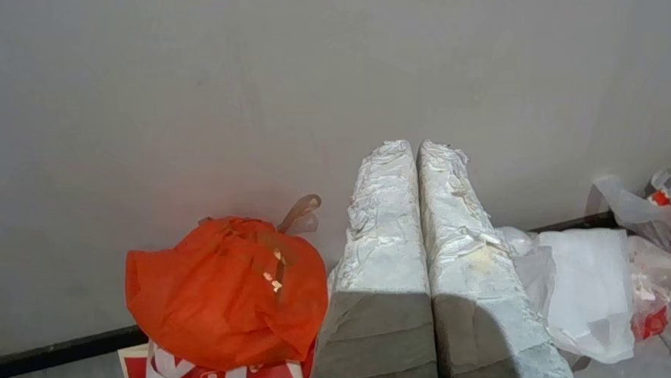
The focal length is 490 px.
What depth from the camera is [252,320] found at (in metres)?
0.584

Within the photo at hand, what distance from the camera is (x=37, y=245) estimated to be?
0.703 meters

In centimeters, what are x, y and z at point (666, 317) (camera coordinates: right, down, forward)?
(52.4, 20.3, 73.5)

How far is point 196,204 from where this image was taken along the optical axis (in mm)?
709

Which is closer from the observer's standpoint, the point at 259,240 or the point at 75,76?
the point at 75,76

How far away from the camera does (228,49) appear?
56.6cm

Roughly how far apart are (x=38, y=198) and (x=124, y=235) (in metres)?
0.118

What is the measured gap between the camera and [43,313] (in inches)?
31.46

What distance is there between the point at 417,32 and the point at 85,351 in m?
0.762

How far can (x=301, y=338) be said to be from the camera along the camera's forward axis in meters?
0.617

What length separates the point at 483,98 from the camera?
2.242ft

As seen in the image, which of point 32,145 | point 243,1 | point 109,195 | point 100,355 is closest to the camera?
point 243,1

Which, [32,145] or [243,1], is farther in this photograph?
[32,145]

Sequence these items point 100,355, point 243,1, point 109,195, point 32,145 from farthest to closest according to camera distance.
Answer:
point 100,355 > point 109,195 > point 32,145 > point 243,1

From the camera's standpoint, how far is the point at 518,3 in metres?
0.593

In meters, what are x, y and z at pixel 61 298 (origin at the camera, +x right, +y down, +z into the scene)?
(-0.422, 0.170, 0.785)

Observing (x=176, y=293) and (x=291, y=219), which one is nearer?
(x=176, y=293)

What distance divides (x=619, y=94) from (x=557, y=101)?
0.110m

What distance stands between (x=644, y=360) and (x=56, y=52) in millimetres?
927

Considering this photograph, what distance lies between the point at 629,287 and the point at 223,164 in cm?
62.3

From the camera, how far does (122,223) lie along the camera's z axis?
70.7cm

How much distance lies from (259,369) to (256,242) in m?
0.172

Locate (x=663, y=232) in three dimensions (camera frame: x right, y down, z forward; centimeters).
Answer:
(58.3, 7.9, 82.7)
